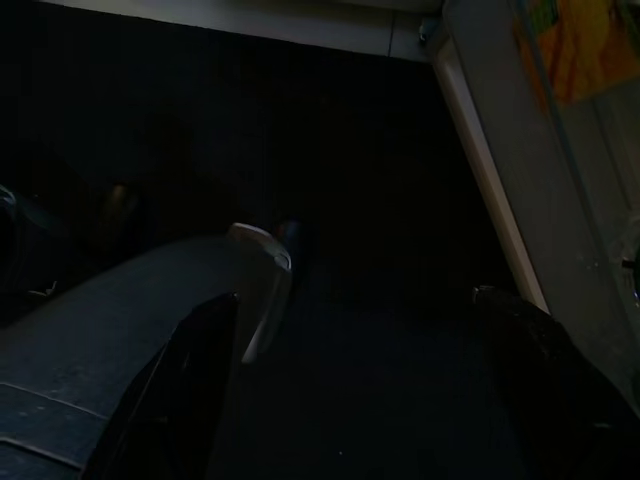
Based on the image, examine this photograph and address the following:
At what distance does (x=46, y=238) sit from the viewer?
468 millimetres

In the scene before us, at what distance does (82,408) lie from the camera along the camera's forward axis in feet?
0.310

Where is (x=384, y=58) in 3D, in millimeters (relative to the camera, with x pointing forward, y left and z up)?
(672, -107, 294)

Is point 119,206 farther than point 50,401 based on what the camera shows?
Yes

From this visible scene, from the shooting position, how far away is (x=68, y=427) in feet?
0.296

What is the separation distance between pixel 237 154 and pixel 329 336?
1.093 feet

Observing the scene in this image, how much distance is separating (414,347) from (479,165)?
300mm

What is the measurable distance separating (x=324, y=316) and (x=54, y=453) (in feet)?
1.872

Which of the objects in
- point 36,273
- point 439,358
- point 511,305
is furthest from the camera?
point 439,358

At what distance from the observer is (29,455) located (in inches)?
3.35

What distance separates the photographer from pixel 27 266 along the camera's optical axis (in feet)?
1.418

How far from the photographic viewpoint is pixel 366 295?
649mm

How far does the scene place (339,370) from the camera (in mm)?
648

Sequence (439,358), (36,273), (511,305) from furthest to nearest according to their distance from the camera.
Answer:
(439,358)
(36,273)
(511,305)

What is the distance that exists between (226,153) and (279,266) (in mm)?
287

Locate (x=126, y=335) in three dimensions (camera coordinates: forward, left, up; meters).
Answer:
(0.115, 0.055, -0.028)

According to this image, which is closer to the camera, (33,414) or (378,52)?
(33,414)

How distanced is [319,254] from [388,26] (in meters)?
0.383

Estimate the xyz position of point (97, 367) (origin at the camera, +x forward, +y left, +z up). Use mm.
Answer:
(103, 57, -34)

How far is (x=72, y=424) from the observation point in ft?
0.299

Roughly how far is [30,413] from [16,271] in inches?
16.01

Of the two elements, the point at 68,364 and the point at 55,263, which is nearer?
the point at 68,364

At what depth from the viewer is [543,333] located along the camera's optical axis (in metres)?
0.080
